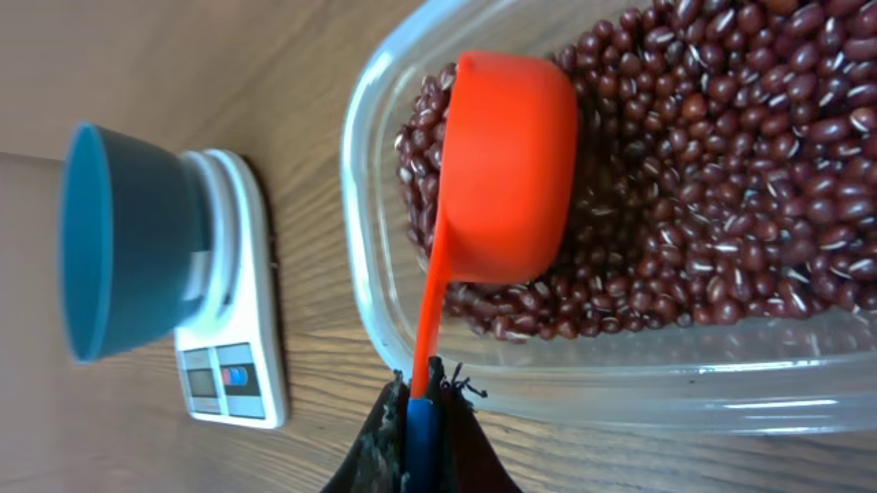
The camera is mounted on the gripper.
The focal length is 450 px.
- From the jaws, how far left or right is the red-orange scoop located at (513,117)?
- 1.7 cm right
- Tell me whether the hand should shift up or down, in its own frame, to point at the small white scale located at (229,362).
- down
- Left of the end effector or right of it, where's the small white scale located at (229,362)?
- left
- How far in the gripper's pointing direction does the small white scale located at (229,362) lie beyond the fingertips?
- 19.5 cm
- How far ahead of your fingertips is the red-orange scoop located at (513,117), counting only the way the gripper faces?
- 3.0 cm
